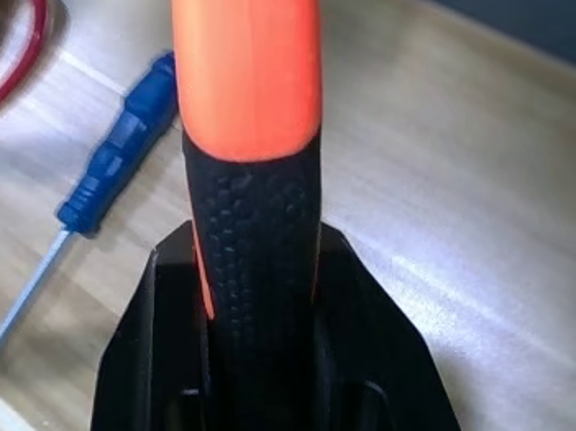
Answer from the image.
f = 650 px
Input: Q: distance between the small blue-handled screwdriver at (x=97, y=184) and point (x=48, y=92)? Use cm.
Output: 6.9
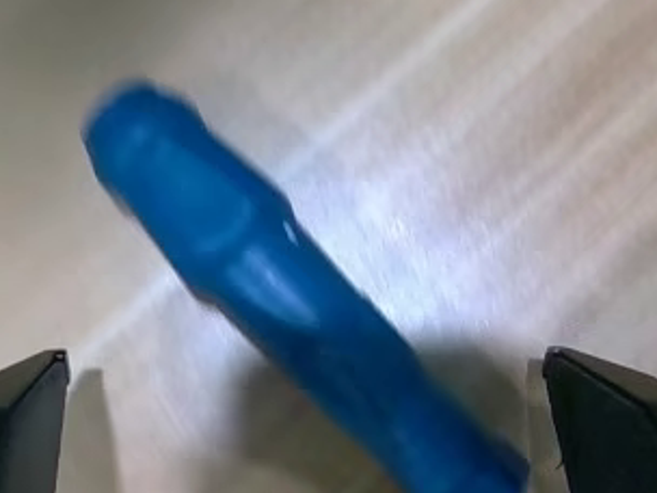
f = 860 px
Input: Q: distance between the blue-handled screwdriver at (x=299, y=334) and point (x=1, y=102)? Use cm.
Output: 7.0
